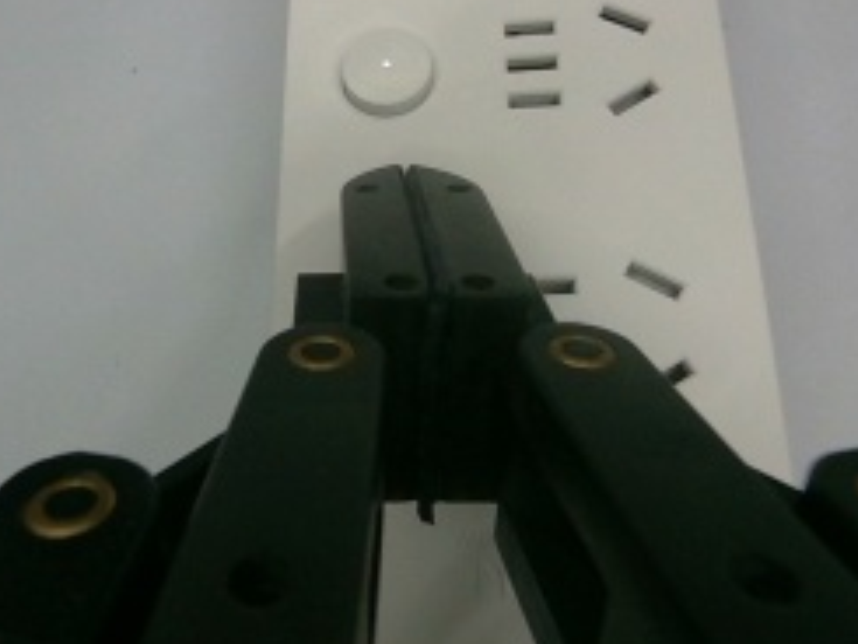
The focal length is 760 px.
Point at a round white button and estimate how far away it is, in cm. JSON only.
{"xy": [386, 68], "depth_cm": 12.5}
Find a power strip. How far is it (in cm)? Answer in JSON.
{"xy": [506, 43], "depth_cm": 12.4}
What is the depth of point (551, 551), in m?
0.074
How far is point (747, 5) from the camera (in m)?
0.154
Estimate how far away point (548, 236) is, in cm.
11.3
